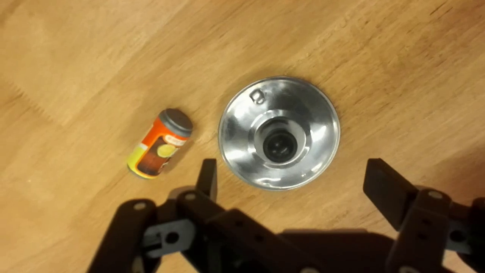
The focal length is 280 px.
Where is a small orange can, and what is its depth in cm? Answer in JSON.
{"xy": [169, 134], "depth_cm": 19.9}
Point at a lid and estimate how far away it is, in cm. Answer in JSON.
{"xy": [280, 125], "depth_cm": 19.6}
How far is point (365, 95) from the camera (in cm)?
21.3
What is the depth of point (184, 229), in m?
0.112
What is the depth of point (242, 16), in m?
0.197
